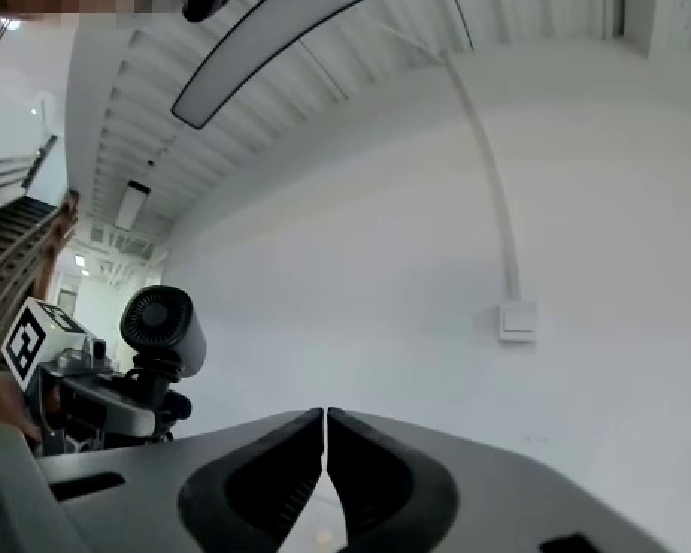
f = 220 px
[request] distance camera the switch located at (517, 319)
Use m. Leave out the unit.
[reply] 0.441
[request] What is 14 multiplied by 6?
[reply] 14 multiplied by 6 is 84.
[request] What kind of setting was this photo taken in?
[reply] Indoors, beside a white wall
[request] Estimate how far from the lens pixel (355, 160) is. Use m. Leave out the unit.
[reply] 0.931
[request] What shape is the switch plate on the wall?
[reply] The switch plate is roughly square.
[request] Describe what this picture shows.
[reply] A wide-angle view past a gripper's black-tipped jaws shows a white wall with a light switch, a ribbed white ceiling with light fixtures, and a second device at the left with a black-and-white marker cube.
